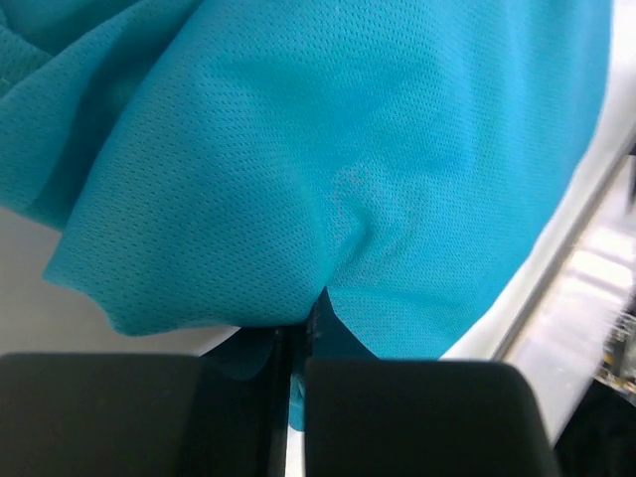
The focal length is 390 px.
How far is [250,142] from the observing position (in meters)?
0.089

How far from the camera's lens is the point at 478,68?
0.135 meters

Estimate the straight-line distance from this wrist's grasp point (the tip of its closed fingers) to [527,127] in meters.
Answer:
0.116

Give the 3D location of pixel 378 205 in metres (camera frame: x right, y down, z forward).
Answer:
(0.020, -0.012, 0.130)

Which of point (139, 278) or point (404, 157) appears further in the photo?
point (404, 157)

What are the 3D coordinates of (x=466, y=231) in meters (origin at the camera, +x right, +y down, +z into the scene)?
(0.060, -0.005, 0.158)

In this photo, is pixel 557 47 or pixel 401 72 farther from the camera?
pixel 557 47

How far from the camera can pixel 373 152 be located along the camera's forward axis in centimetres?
12.4

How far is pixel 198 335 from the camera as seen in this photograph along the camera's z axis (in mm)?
133

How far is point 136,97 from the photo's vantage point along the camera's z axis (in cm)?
8.3

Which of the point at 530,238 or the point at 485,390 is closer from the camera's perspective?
the point at 485,390

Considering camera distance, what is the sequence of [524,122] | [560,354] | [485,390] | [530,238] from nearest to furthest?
[485,390], [524,122], [530,238], [560,354]

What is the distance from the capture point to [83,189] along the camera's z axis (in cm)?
8.5

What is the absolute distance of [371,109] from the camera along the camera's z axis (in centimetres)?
11.5

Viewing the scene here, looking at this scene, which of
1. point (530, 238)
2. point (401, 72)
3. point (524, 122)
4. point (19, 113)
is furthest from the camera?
point (530, 238)

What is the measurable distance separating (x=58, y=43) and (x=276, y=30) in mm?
46

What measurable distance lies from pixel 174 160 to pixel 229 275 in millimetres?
28

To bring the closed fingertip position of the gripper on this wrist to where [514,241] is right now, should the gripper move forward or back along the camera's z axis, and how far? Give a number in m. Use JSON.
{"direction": "forward", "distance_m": 0.031}

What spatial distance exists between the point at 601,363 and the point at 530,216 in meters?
0.608

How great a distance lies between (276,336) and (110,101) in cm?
6.6

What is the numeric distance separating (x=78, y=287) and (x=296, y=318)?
4.9 centimetres

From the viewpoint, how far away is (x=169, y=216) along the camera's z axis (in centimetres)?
8.4

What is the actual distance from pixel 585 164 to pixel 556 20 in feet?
0.670

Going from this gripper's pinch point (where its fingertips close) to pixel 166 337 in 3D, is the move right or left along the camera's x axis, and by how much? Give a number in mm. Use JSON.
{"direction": "left", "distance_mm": 43}

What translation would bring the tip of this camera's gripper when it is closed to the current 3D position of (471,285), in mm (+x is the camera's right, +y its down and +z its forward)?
(74, 3, 23)

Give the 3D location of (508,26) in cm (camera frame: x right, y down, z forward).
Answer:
(6.9, -7.8, 14.0)

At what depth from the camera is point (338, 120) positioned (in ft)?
0.360
